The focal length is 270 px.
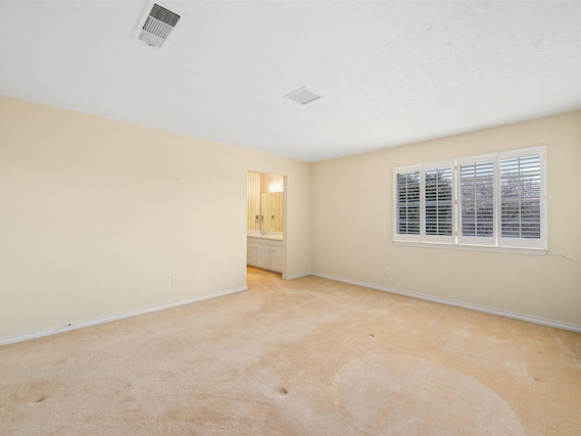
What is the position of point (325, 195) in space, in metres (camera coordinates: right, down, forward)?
(0.75, -0.48, 5.90)

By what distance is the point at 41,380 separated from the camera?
7.31 feet

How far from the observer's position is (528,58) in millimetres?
2134

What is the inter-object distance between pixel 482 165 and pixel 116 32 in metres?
4.39

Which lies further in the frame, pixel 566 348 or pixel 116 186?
pixel 116 186

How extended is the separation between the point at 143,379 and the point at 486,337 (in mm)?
3470

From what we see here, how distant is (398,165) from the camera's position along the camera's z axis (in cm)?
473

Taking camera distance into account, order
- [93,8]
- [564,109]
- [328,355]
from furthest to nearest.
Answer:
[564,109], [328,355], [93,8]

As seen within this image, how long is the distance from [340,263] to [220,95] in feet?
13.0

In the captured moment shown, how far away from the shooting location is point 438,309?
3.91 metres

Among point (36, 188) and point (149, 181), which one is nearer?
point (36, 188)

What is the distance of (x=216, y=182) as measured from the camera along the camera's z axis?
455cm

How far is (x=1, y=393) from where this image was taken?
6.73ft

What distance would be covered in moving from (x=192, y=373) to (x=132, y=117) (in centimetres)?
304

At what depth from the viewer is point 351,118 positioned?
3418mm

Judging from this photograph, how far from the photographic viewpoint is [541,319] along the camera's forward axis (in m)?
3.38

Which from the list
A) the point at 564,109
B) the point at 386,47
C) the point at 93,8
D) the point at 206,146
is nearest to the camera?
the point at 93,8

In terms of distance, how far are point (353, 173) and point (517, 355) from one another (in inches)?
143

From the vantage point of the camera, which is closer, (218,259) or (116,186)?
(116,186)

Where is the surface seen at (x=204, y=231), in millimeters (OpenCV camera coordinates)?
(-1383, 215, 4412)

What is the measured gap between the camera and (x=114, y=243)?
3531 millimetres

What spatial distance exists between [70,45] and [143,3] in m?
0.84

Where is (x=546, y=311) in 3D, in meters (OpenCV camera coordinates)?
(3.13, 1.15, 3.35)
